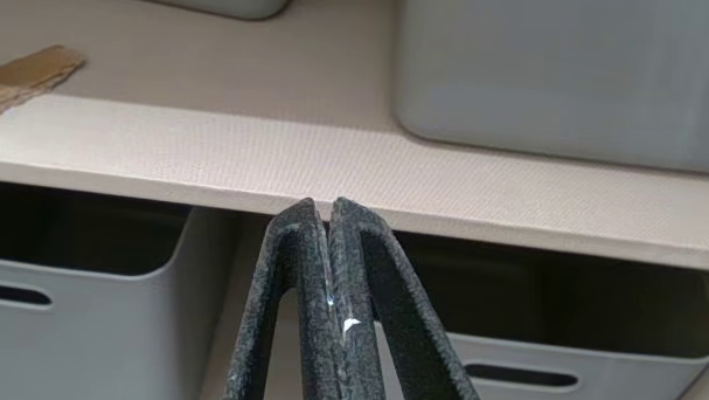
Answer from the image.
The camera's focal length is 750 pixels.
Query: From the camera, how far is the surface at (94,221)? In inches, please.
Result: 33.1
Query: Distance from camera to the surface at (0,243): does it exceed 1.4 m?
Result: no
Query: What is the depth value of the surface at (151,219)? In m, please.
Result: 0.851
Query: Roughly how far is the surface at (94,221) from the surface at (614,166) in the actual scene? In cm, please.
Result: 57.8
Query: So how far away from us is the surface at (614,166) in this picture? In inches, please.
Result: 18.7
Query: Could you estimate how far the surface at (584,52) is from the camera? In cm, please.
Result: 41.1
